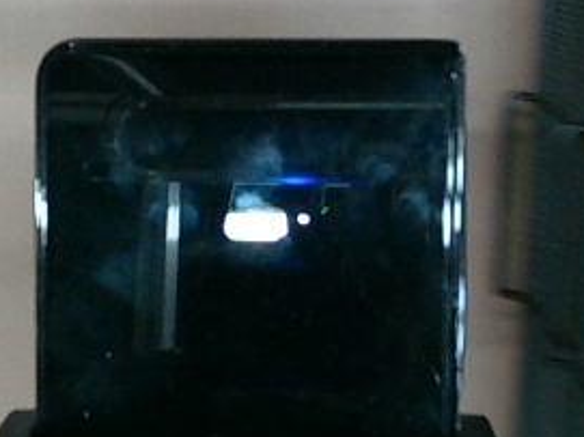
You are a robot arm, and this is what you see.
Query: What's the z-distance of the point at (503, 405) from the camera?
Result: 39.1 cm
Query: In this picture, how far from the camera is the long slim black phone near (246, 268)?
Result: 13.9 cm
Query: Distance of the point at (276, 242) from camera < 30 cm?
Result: yes
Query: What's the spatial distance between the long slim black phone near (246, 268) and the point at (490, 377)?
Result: 27.5 cm
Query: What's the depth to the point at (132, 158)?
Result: 13.7 cm
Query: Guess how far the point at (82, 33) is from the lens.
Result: 32.5 cm
